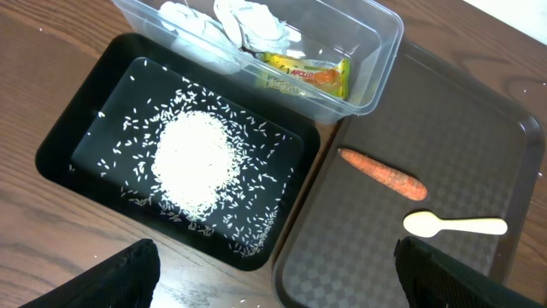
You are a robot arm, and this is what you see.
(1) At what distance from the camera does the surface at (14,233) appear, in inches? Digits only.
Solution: 12.1
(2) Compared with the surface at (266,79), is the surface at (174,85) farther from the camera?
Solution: yes
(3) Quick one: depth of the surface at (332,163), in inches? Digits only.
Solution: 14.8
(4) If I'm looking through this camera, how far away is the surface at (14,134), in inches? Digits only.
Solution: 12.7
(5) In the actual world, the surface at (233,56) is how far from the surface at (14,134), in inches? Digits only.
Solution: 10.9
